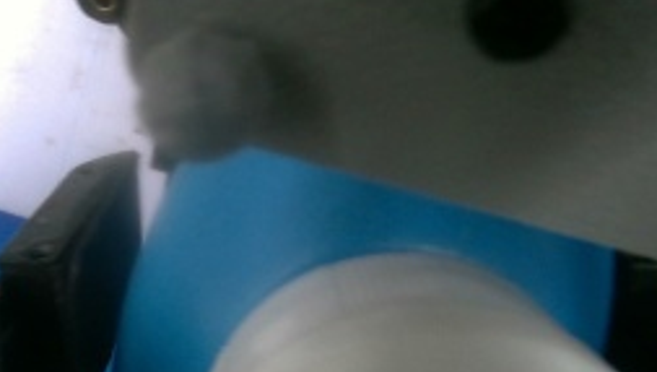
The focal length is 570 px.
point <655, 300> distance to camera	8.2 centimeters
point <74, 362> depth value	7.3 centimeters
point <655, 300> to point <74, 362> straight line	7.9 centimeters
